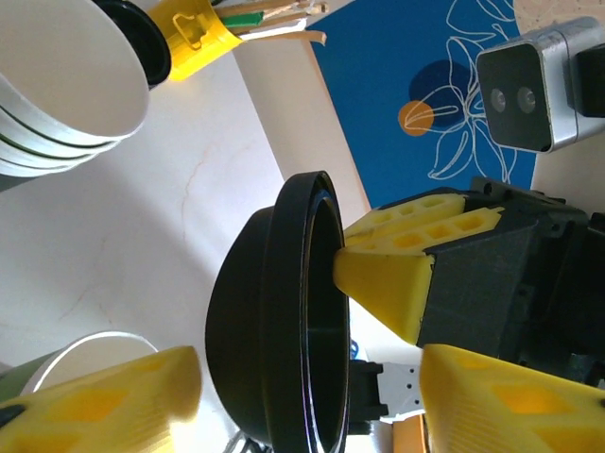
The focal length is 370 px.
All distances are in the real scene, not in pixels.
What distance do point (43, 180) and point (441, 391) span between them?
0.353 meters

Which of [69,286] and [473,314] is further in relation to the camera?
[69,286]

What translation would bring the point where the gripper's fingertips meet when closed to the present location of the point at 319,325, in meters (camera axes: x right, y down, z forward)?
(0.006, 0.007, 0.063)

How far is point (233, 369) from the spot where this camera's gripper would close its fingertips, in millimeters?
22

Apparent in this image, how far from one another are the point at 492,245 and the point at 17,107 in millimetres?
201

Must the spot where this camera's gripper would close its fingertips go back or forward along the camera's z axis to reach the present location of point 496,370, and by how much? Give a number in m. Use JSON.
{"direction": "back", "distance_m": 0.019}

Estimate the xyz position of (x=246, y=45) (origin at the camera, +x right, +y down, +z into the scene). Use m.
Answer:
(-0.112, -0.355, 0.727)

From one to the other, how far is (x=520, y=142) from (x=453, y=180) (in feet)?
1.807

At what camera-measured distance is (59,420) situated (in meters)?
0.061

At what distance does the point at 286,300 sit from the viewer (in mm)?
88

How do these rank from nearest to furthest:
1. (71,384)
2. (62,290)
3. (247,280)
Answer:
(71,384)
(247,280)
(62,290)

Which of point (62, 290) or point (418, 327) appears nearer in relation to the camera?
point (418, 327)

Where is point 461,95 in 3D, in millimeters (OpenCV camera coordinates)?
(270, -222, 628)

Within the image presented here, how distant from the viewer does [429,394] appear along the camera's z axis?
0.088 metres

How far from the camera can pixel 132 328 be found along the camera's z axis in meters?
0.351

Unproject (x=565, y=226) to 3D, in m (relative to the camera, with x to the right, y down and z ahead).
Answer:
(0.091, 0.000, 0.128)

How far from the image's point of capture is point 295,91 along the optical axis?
0.720 meters

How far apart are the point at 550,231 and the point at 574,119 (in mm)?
40

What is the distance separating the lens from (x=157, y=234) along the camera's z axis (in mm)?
409

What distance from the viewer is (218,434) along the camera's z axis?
407 mm

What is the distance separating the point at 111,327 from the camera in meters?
0.331

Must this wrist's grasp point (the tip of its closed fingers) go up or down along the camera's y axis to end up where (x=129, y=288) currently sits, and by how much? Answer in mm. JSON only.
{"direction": "down", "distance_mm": 26}

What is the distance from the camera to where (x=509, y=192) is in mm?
163

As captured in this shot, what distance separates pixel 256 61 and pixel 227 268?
70.8cm

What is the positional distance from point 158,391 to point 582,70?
0.153 metres

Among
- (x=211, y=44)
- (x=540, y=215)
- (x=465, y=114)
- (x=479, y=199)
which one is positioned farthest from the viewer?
(x=465, y=114)

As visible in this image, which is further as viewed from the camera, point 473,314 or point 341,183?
point 341,183
